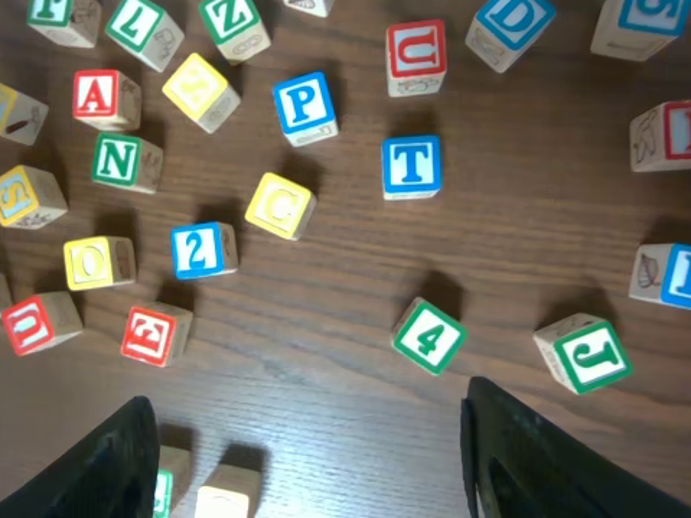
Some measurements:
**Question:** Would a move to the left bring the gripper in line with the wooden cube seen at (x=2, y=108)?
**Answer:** Yes

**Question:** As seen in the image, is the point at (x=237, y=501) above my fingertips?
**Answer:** No

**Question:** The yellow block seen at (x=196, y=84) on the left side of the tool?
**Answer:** Yes

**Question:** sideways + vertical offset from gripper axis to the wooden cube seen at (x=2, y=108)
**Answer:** Left: 18.8 centimeters, up: 3.4 centimeters

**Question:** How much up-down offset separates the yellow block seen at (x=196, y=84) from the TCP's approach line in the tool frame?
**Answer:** Up: 4.9 centimeters

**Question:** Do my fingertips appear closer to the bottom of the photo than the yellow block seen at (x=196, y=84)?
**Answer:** Yes

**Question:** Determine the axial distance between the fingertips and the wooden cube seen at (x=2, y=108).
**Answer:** 23.2 centimeters

